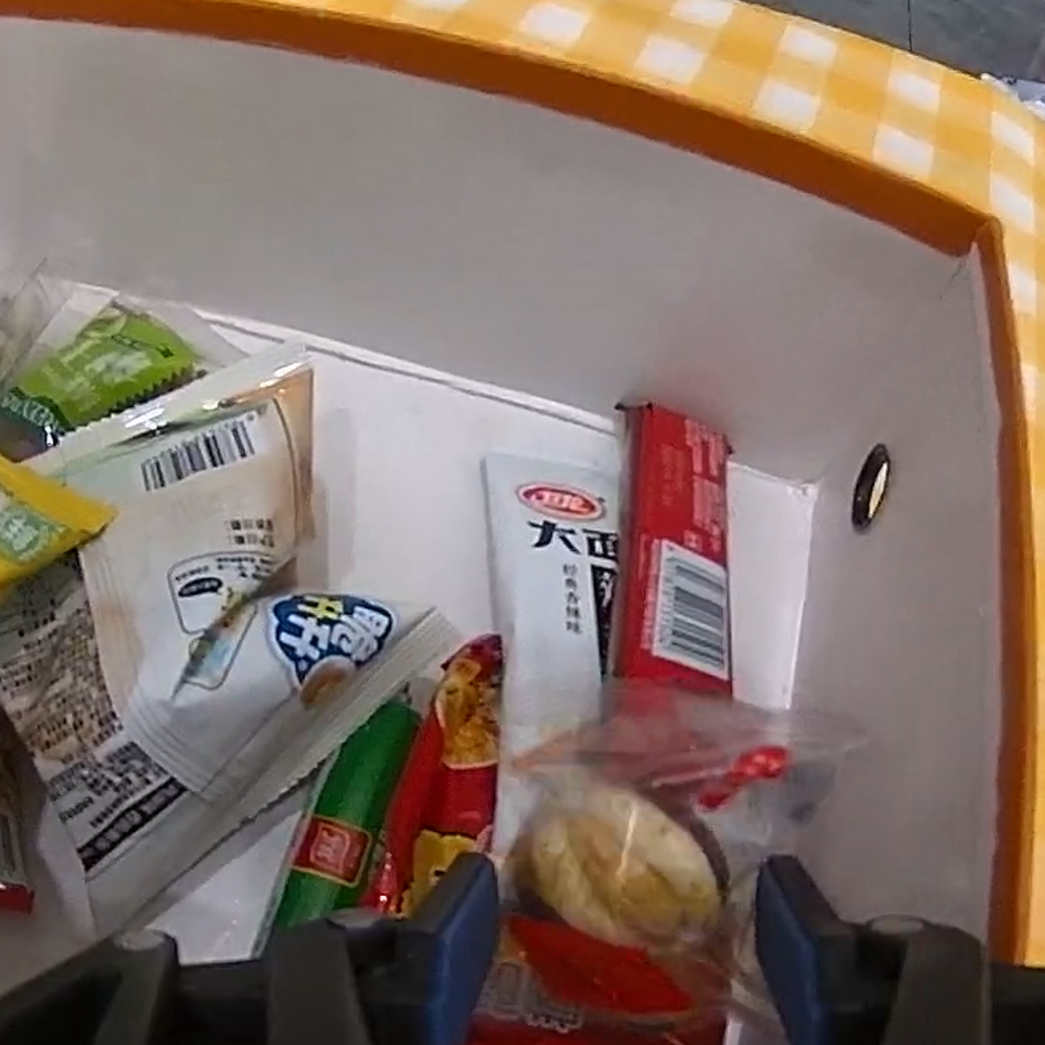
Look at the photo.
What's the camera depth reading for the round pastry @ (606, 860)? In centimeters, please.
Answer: 14.2
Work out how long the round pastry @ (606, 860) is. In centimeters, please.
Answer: 3.0
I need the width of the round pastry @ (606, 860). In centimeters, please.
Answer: 2.1
